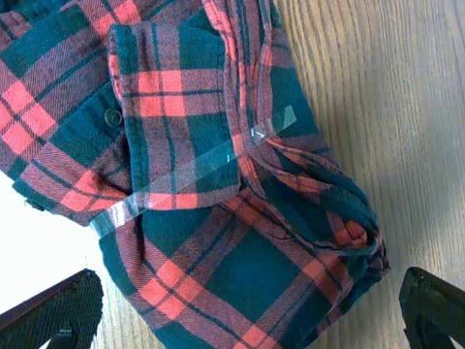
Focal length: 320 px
what sideways move puts the gripper in line with the plaid shirt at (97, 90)? (in inches) Use signs: + is right.
-3.2
